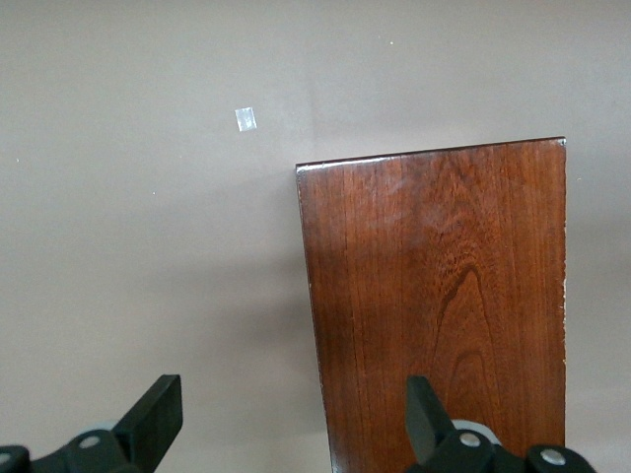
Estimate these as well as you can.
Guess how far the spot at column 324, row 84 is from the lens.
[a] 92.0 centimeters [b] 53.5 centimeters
b
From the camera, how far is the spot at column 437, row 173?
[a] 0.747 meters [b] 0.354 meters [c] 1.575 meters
b
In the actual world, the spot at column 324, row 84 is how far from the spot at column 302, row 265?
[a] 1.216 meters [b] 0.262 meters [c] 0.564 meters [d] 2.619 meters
b
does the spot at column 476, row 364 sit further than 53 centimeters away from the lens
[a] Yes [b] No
b
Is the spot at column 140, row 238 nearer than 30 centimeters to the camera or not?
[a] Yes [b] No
b
